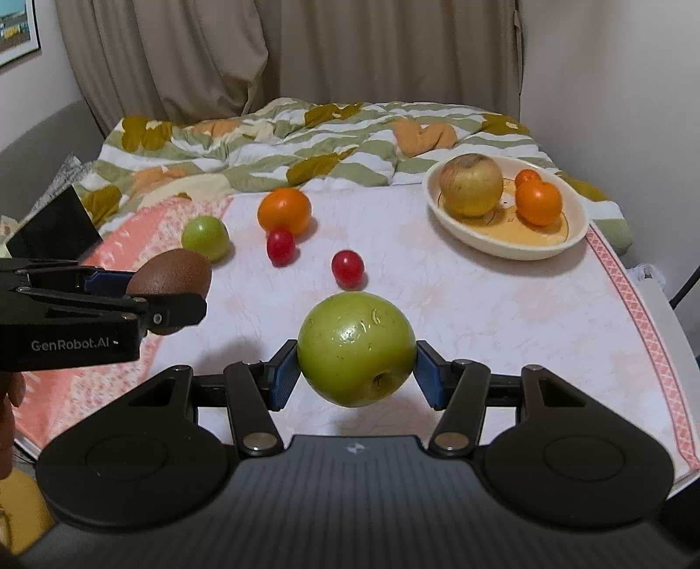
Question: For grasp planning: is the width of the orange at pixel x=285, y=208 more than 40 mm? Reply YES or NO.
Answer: YES

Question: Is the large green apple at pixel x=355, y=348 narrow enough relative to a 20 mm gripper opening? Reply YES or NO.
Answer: NO

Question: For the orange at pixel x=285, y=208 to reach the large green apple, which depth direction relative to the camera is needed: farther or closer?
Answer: closer

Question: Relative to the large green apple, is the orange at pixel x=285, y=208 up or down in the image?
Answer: up

